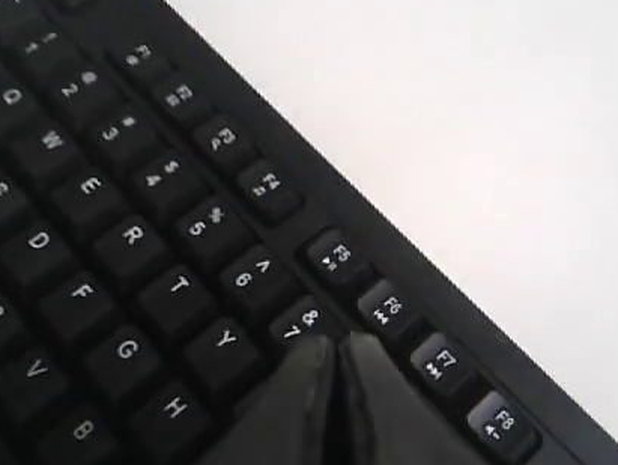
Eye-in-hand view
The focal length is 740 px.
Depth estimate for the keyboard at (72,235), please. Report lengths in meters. 0.193 metres.
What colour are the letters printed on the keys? White
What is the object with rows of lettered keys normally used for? Typing on a computer
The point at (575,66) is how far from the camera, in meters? 0.257 metres.
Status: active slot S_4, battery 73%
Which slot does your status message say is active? S_4
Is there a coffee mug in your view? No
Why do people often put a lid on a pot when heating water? A lid keeps the heat in, so the water boils faster.
